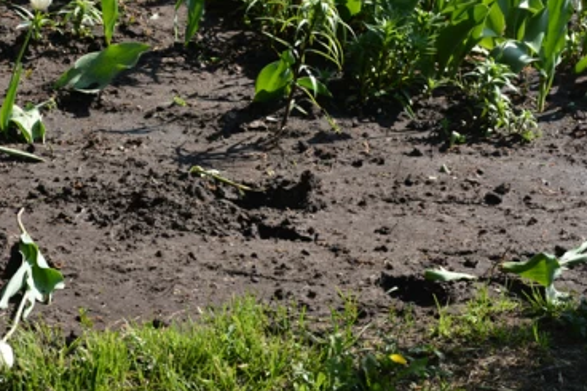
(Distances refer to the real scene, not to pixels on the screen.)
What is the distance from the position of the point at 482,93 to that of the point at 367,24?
1.73ft

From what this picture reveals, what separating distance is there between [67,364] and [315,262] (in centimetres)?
133

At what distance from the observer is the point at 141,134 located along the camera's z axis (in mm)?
8986

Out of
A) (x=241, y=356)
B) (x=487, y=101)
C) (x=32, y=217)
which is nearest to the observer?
(x=241, y=356)

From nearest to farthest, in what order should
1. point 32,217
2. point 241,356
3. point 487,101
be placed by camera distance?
point 241,356
point 32,217
point 487,101

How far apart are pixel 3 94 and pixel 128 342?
9.69 feet

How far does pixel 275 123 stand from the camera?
9.32m

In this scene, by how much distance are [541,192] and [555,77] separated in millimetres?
2008

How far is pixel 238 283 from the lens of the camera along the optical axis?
7.27 m

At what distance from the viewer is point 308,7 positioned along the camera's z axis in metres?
9.11

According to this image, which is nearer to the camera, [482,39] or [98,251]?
[98,251]

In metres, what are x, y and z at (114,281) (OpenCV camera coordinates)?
(-0.54, 0.26, 7.23)

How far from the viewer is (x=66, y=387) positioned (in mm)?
6261

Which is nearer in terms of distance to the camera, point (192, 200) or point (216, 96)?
point (192, 200)

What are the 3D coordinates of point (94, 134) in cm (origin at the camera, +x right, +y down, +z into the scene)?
(-74, -23, 891)

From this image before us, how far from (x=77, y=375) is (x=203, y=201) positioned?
1.89 m

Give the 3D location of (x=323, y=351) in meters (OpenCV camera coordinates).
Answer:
(0.08, 0.43, 6.51)

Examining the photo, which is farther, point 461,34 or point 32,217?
point 461,34

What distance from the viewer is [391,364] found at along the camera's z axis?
21.1 ft

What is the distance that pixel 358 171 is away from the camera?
8.72m

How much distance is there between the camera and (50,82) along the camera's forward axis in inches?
376

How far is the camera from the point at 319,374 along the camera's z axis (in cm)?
625

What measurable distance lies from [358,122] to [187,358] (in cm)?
314
